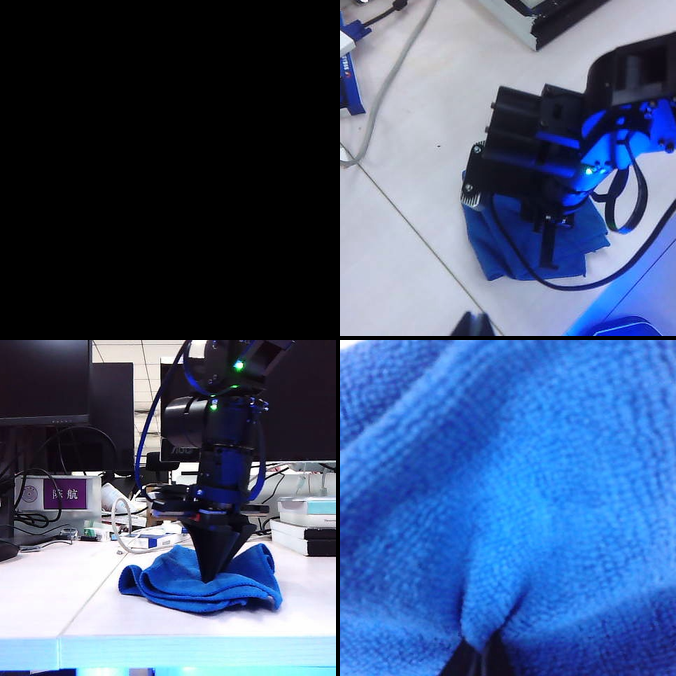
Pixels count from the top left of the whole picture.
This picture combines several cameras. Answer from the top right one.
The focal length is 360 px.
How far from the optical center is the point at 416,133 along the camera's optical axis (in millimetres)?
526

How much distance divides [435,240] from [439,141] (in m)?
0.143

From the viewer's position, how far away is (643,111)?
0.210 metres

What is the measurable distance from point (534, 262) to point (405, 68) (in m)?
0.360

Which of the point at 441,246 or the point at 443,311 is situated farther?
the point at 441,246

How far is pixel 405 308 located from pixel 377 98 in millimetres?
304

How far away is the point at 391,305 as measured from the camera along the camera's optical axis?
1.406 feet

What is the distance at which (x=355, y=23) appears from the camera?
0.566 m

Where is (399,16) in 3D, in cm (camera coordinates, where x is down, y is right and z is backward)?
(-25.6, -18.3, -61.8)

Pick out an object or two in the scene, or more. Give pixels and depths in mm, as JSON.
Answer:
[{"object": "tabletop", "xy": [345, 252], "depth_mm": 452}, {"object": "rag", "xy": [512, 252], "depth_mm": 431}]

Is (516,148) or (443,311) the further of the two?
(443,311)

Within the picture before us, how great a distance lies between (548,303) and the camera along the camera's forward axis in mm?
434

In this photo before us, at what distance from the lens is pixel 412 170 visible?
50.2 cm

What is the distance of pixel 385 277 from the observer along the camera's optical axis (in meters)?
0.442

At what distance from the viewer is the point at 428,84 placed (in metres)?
0.563

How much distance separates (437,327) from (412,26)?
469 millimetres

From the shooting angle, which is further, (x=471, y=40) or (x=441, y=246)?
(x=471, y=40)

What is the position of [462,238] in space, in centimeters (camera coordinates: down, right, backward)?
(9.1, -5.9, -46.4)
